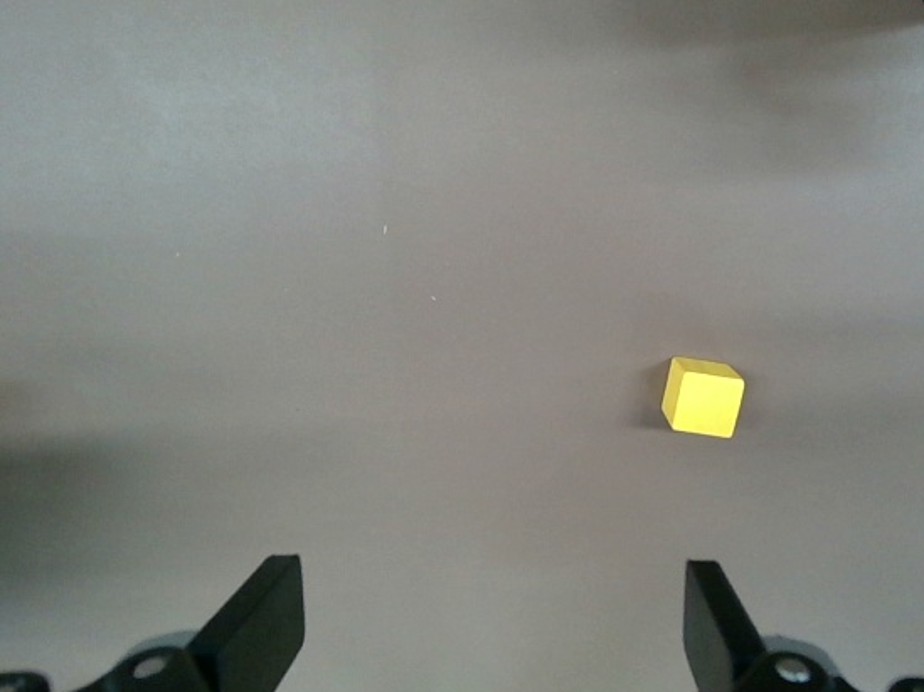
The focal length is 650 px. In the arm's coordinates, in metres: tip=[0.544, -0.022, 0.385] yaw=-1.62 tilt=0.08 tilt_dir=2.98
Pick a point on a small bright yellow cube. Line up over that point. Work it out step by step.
Small bright yellow cube: pixel (704, 391)
Where the gripper would land: (529, 320)
Offset right in the picture ≈ 0.134 m
Offset up in the picture ≈ -0.047 m
Picture right, in the arm's axes = (cos(yaw), sin(yaw)) = (cos(-1.62), sin(-1.62)) = (-0.049, -0.999)
Picture up, in the arm's axes = (-sin(yaw), cos(yaw)) = (0.999, -0.049)
Move = offset right × picture right + offset up × picture up = 0.134 × (-0.049, -0.999) + (-0.047) × (0.999, -0.049) = (-0.054, -0.132) m
Target = tip + move = (0.544, -0.022) + (-0.054, -0.132) = (0.490, -0.154) m
Length of the move = √((-0.054)² + (-0.132)²) = 0.143 m
Lined up already (within 0.02 m)? 0.143 ≥ 0.02, so no
